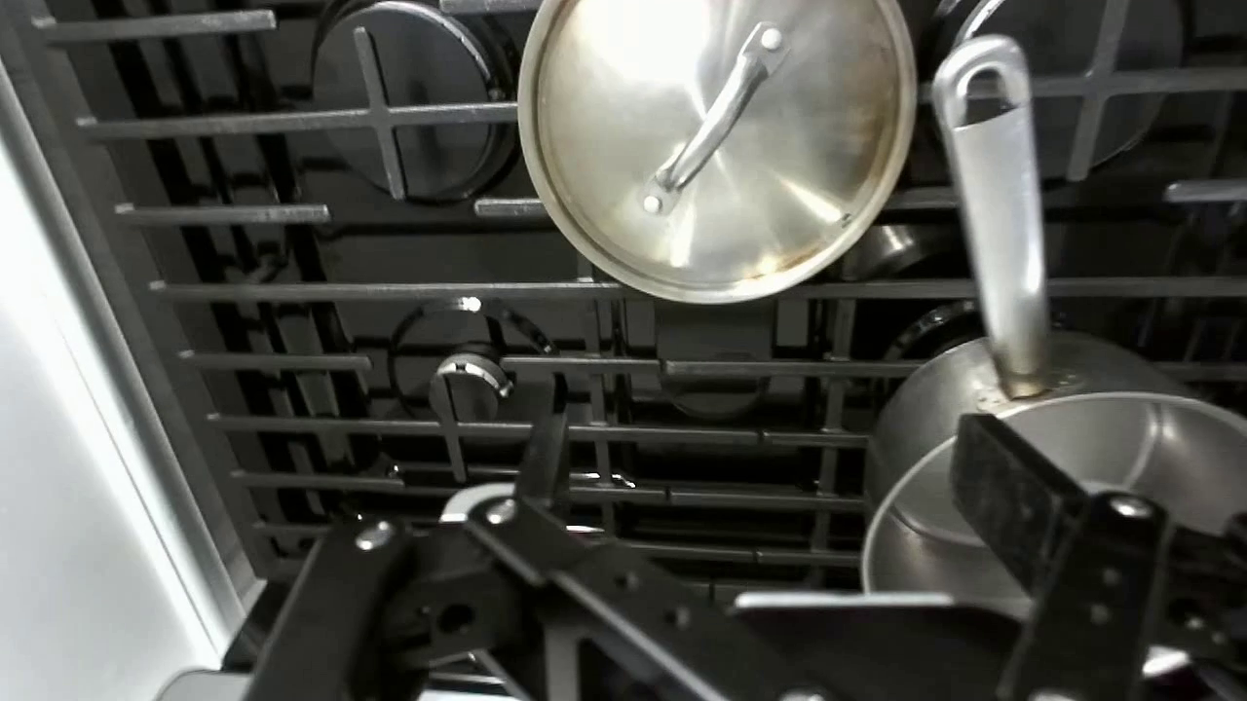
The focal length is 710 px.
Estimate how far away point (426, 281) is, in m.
0.453
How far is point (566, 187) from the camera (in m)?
0.385
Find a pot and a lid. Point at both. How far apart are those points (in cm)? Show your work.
Pot: at (934, 408), depth ≈ 34.2 cm
Lid: at (780, 184), depth ≈ 37.0 cm
Gap in the image plane ≈ 13.3 cm
Depth gap = 37.0 - 34.2 = 2.8 cm
Distance = sqrt(gap in the image plane^2 + depth gap^2) = sqrt(13.3^2 + 2.8^2) = 13.6 cm
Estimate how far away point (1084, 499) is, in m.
0.120
